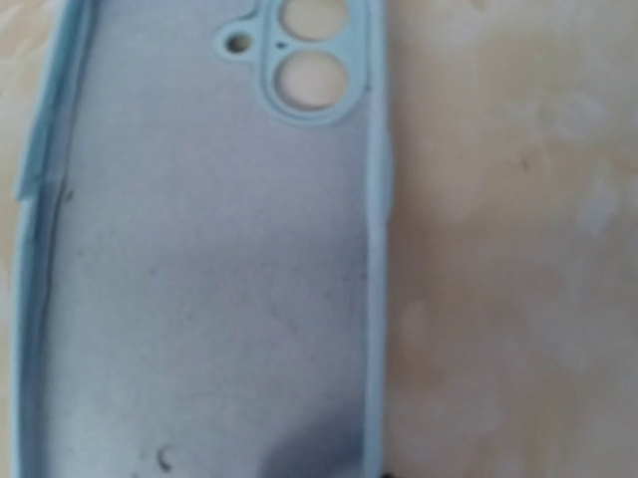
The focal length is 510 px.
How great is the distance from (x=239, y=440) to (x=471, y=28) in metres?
0.104

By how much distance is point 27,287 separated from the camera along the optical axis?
4.26 inches

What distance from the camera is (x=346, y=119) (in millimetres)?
108

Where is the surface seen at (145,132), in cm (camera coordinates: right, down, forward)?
(-3.8, -2.4, 11.0)

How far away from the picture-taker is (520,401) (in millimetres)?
97

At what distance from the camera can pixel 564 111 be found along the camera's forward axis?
0.105 metres

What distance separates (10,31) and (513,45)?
0.427 feet

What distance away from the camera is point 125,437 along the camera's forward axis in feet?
0.326

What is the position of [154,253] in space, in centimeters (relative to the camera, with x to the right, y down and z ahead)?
(-3.4, 0.3, 10.6)

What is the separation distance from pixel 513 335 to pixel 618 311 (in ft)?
0.080

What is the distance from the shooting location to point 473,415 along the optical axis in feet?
0.320

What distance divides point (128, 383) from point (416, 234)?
0.068 metres

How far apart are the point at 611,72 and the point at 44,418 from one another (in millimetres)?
152

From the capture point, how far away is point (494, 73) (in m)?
0.108

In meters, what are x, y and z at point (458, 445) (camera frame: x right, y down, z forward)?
(0.029, 0.042, 0.097)

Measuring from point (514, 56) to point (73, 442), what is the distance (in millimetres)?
131

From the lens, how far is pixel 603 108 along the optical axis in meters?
0.105

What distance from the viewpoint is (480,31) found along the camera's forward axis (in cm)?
11.0
